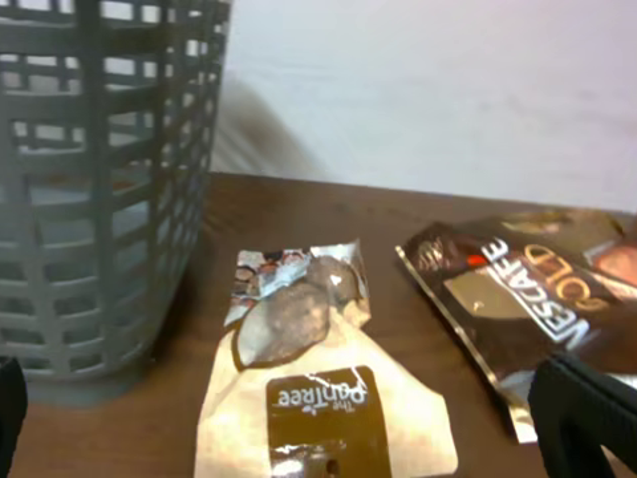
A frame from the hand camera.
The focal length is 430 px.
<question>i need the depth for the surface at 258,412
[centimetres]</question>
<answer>About 26.6 centimetres</answer>
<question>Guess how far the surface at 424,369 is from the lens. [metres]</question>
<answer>About 0.344 metres</answer>
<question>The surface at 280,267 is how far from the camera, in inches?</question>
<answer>About 15.8 inches</answer>
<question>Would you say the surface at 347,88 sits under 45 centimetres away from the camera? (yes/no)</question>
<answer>No</answer>
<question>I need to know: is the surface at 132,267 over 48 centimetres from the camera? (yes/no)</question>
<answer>No</answer>
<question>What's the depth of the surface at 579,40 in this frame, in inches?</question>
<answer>About 22.2 inches</answer>
